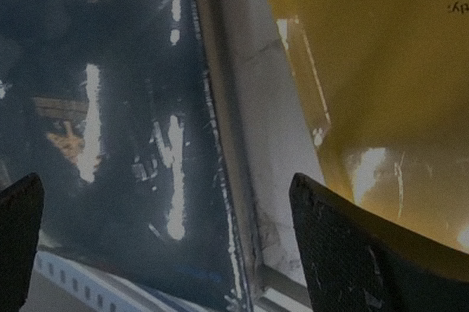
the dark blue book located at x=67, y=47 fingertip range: 7 centimeters.
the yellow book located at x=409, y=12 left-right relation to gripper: Right.
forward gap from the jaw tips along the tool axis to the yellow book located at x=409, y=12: 1 centimeter.
